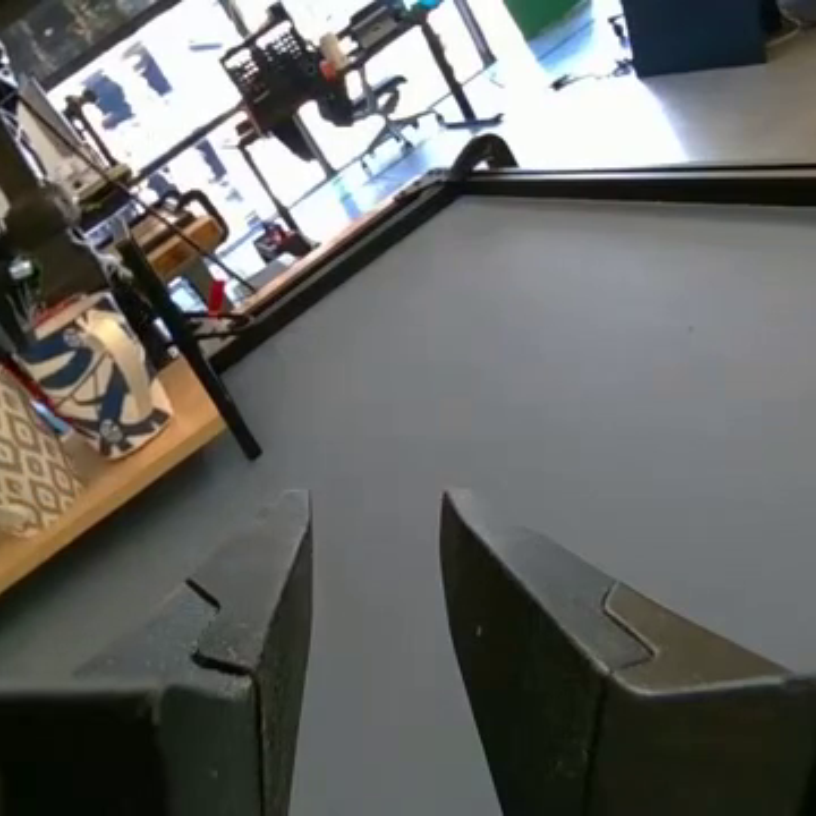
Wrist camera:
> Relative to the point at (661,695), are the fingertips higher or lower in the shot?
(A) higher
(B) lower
(A)
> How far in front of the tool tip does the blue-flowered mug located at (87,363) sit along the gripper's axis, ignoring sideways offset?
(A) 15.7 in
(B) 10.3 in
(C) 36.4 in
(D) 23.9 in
(A)
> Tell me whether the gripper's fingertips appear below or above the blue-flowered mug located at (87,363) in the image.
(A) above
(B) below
(B)
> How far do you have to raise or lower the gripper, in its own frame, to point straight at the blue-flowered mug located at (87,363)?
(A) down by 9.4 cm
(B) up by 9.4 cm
(A)
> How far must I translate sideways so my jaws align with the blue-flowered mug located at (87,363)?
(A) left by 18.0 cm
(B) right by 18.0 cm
(A)
